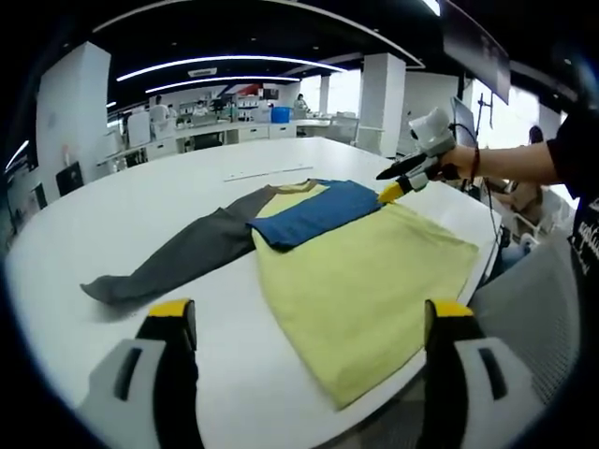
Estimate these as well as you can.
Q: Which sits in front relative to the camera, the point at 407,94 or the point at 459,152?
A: the point at 459,152
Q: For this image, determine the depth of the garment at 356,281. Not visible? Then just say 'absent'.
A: approximately 24.3 cm
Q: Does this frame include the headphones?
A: nope
